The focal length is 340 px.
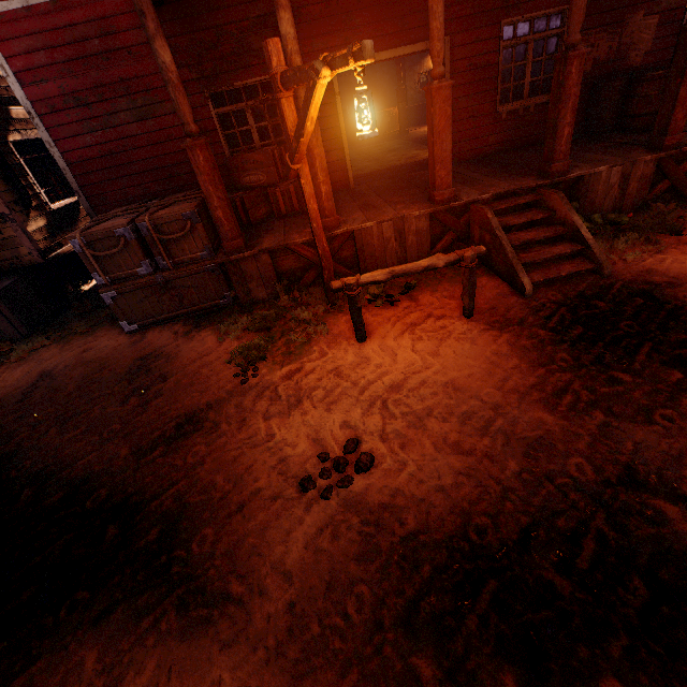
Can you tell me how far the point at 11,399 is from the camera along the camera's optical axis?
524 centimetres

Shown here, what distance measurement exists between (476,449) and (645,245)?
189 inches

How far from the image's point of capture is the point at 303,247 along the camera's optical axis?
5.85 meters

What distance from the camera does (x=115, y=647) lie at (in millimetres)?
2359

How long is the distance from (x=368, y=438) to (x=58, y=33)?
8663 millimetres

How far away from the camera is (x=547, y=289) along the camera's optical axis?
193 inches

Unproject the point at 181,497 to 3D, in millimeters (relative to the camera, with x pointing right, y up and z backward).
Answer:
(-1529, -1458, -3252)

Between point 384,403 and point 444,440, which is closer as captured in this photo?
point 444,440

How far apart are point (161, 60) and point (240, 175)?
99.0 inches

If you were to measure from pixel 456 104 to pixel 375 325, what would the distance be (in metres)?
5.89

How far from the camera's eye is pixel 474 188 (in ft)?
20.1

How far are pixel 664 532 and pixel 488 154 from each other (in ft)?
27.2

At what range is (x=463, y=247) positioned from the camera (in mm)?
6277

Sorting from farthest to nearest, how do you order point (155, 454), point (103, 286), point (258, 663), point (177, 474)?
point (103, 286) > point (155, 454) > point (177, 474) > point (258, 663)

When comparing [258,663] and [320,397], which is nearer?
[258,663]

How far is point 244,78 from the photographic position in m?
6.72

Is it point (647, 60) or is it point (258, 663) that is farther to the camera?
point (647, 60)

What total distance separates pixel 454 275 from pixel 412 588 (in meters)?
4.63

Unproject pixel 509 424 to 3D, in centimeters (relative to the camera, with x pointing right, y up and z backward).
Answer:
(155, -76, -321)

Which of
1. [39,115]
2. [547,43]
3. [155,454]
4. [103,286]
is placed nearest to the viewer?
[155,454]

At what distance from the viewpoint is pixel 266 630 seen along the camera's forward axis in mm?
2275

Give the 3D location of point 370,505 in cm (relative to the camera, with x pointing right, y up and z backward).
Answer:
(22, -133, -282)

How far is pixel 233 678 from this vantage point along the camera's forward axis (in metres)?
2.11
